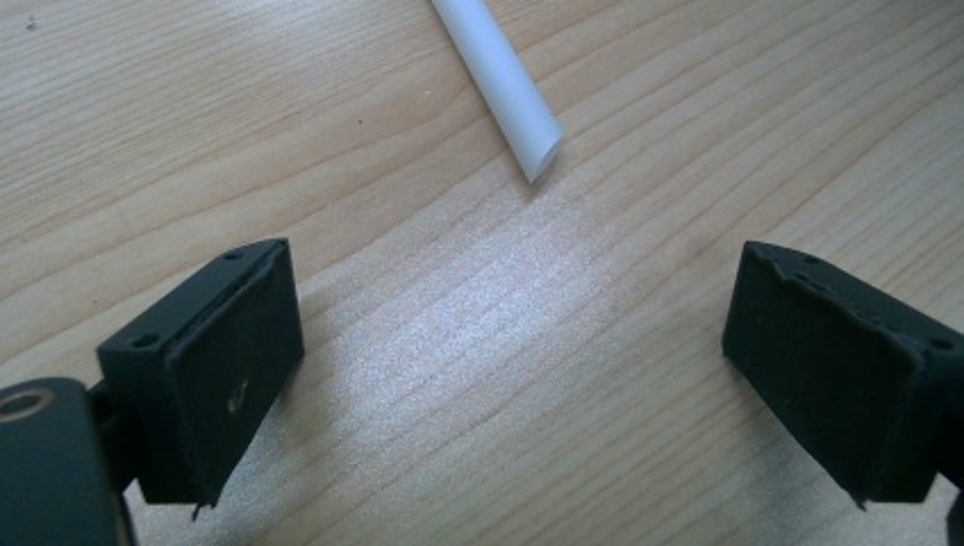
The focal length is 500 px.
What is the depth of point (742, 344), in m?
0.092
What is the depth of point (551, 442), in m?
0.094
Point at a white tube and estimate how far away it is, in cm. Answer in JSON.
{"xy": [512, 96], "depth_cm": 11.6}
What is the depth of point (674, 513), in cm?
9.0
